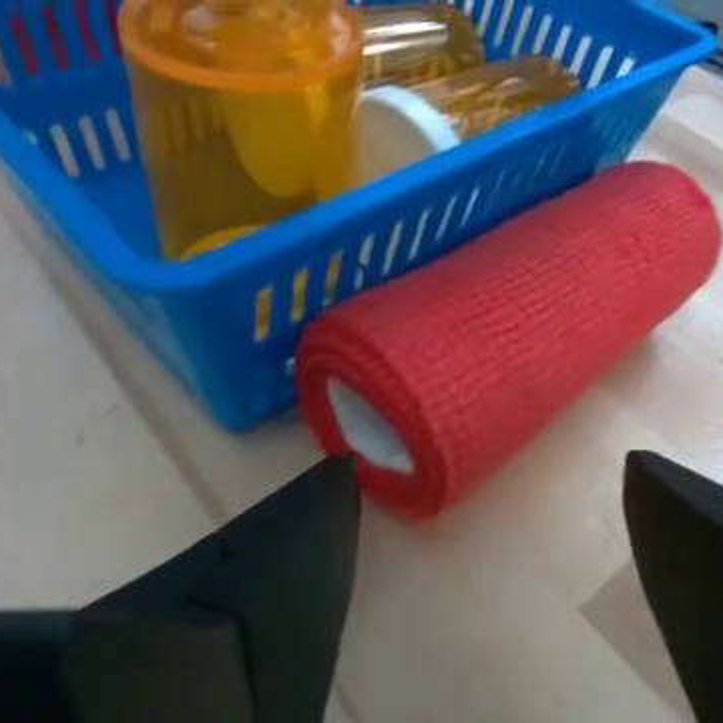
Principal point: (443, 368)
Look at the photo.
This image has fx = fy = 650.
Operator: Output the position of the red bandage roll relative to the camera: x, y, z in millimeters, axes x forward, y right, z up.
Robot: (104, 0, 1)
